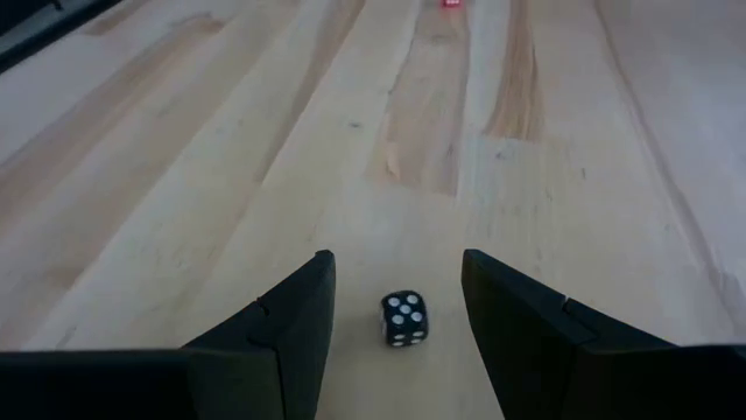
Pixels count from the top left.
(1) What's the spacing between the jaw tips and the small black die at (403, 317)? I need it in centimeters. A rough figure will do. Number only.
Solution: 2
